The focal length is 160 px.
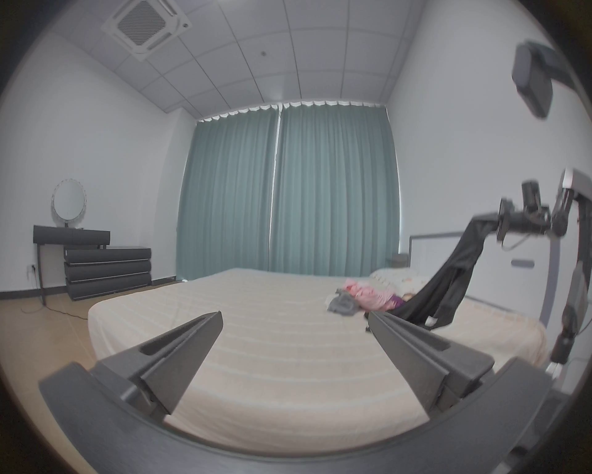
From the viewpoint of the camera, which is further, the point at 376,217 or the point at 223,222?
the point at 223,222

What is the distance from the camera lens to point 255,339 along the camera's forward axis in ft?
1.572

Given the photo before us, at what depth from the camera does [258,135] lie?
2.134 m

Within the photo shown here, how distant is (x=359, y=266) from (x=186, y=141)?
11.208 feet

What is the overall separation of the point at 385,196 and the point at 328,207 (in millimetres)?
788

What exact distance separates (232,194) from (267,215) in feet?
2.067

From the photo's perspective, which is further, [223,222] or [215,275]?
[223,222]

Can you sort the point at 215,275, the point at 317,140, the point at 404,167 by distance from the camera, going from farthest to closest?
the point at 317,140, the point at 404,167, the point at 215,275

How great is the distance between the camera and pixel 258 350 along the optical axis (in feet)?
1.387

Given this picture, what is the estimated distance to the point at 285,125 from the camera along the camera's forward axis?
2.086 meters

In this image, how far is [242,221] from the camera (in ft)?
6.932

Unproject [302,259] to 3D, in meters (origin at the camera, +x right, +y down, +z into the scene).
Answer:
(0.085, 0.285, 1.987)

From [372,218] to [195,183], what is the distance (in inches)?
106.43

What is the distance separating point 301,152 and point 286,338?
7.073ft

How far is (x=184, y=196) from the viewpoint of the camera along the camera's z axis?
228.1 centimetres

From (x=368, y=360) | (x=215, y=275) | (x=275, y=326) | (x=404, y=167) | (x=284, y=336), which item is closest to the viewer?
(x=368, y=360)

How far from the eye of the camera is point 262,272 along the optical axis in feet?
5.572

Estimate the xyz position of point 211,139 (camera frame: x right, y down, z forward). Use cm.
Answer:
(-143.0, -164.6, 226.2)

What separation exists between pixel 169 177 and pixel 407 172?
3.347 metres

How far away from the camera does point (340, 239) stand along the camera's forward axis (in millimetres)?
1936

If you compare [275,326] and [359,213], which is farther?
[359,213]

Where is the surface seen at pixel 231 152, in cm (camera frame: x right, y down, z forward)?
(-98.2, -129.1, 218.5)

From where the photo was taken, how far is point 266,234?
80.99 inches
